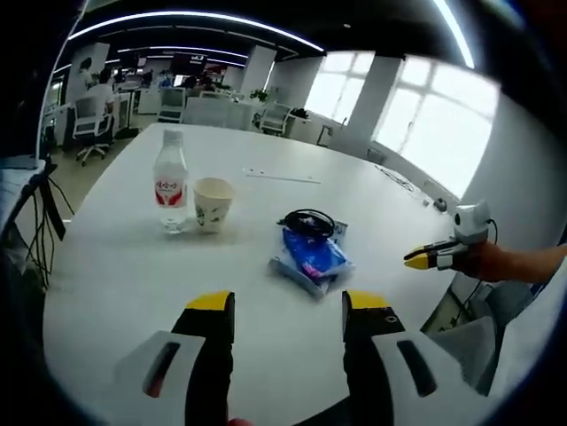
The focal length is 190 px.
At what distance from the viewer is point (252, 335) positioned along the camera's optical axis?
19.5 centimetres

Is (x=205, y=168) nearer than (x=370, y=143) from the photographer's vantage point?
Yes

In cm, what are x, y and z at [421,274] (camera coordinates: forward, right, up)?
(40.8, 37.1, -17.8)

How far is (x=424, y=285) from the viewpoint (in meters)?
0.375

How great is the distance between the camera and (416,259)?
27.9 centimetres

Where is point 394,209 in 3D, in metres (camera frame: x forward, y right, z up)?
(0.760, 0.481, 0.010)

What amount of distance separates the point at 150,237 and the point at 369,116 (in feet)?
10.745

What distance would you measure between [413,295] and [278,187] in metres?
0.465

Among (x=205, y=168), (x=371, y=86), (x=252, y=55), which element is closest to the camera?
(x=205, y=168)

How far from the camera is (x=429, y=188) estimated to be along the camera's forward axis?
1922 millimetres

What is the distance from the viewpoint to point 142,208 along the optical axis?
0.961 feet

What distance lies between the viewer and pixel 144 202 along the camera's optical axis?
1.005ft

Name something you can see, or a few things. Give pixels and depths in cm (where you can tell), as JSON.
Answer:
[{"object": "round white table", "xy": [115, 275]}, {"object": "thin white strip", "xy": [282, 176], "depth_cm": 62.2}, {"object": "coiled black cable", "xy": [307, 222]}, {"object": "red label", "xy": [170, 185], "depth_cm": 22.6}, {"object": "paper cup", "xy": [213, 204], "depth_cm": 27.6}]

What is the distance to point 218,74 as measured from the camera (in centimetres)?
474.5

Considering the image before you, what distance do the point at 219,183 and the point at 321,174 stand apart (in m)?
0.539

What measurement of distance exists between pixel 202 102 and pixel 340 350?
1.273 m

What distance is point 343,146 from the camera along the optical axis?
3196mm

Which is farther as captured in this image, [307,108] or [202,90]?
[307,108]
